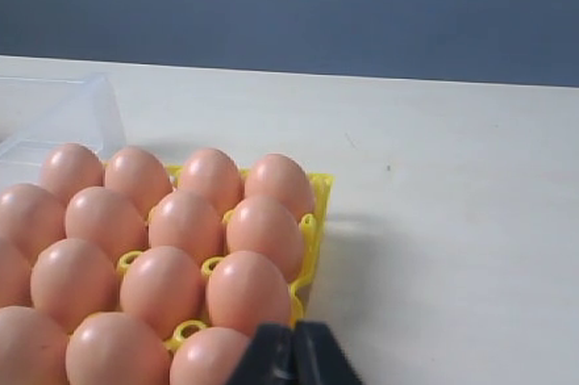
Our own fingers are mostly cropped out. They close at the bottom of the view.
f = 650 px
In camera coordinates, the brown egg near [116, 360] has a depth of 26.4 cm.
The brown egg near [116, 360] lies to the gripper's left.
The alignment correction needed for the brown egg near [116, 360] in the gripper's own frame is 7.1 cm left and 8.3 cm down.
